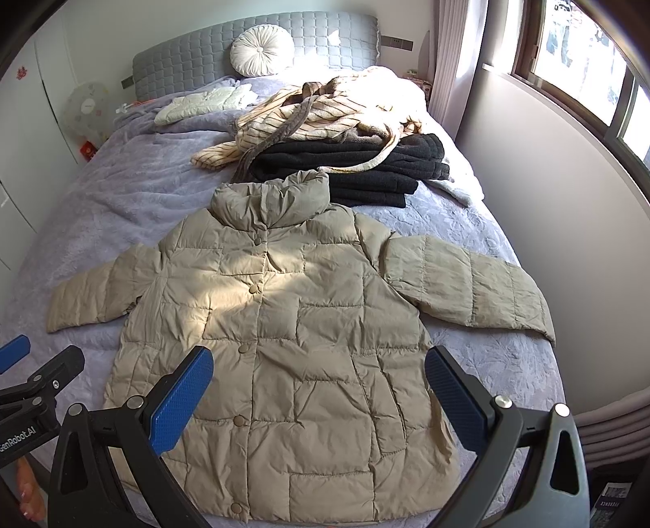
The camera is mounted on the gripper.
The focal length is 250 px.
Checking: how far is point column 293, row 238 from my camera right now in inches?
18.2 in
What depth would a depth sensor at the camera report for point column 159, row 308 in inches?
14.1 in
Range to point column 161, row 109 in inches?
39.2 in
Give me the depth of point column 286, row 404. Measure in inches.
10.9 in
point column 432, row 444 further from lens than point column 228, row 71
no
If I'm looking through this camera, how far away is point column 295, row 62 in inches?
45.6 in
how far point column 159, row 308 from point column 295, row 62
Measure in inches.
60.5 in
